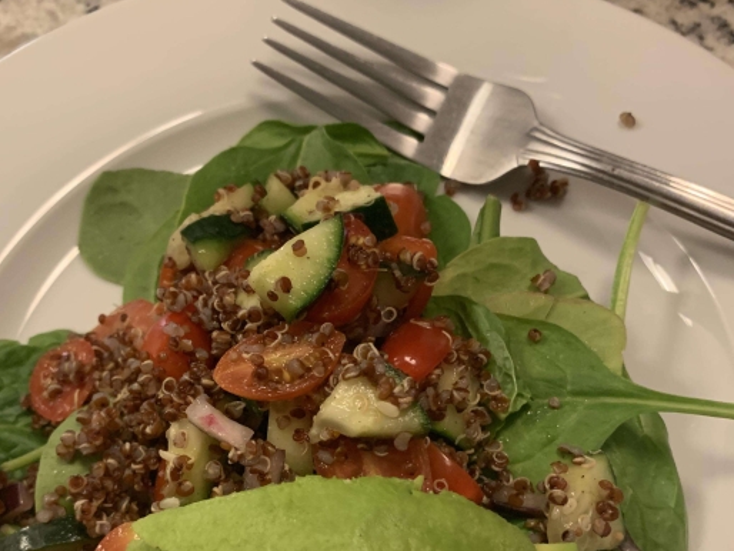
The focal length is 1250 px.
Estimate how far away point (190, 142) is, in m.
0.35
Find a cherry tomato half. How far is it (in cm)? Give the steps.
Location: (400, 466)
Endpoints: (314, 453), (480, 487)
Apparent span = √((480 - 314)² + (487 - 453)²) = 169 px
Real span ≈ 3.7 cm
Depth = focal length × real span / apparent span = 1250 × 3.7 / 169 = 27.4 cm
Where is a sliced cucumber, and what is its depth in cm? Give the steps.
Location: (364, 413)
Endpoints: (320, 408), (427, 420)
Apparent span = √((427 - 320)² + (420 - 408)²) = 108 px
Real span ≈ 2.3 cm
Depth = focal length × real span / apparent span = 1250 × 2.3 / 108 = 26.6 cm
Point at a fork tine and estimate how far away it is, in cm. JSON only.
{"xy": [380, 44], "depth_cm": 33.9}
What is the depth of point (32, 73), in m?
0.35
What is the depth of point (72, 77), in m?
0.35
